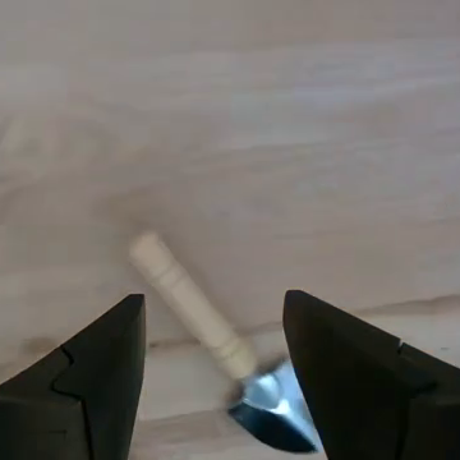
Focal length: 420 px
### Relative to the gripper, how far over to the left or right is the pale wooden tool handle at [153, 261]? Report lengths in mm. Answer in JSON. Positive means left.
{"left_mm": 21}

